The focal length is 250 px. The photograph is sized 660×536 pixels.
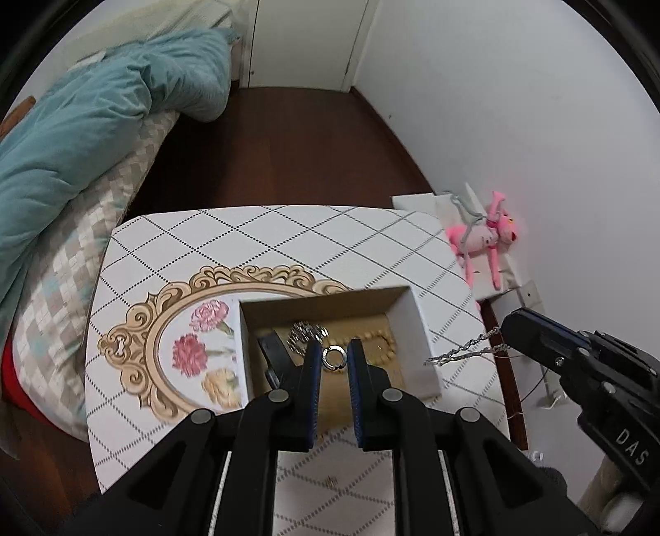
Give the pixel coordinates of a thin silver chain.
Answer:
(462, 350)

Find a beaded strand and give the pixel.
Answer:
(377,342)

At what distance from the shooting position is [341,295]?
244 mm

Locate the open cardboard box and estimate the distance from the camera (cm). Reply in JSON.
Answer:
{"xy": [420, 330], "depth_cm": 24.6}

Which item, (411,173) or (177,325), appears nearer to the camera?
(177,325)

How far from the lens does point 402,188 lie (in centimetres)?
120.7

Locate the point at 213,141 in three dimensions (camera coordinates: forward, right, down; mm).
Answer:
(1093, -635, -739)

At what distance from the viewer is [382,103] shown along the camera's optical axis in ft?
4.575

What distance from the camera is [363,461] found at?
22.6 centimetres

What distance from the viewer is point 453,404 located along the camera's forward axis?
0.276m

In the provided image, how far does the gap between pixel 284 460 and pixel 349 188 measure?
1094 millimetres

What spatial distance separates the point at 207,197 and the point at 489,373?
3.531ft

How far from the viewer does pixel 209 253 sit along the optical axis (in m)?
0.306

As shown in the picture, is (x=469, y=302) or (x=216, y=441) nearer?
(x=216, y=441)

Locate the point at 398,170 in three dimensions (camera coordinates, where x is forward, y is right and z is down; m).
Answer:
(1.281, 0.365, -0.607)

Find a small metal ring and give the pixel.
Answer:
[334, 357]

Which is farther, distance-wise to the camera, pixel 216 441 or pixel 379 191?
pixel 379 191

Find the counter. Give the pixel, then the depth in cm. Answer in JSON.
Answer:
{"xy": [288, 235], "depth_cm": 34.6}

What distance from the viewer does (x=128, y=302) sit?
0.245m

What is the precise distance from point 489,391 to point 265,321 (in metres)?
0.326

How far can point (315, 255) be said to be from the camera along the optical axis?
0.339 m

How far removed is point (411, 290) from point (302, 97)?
1.951m
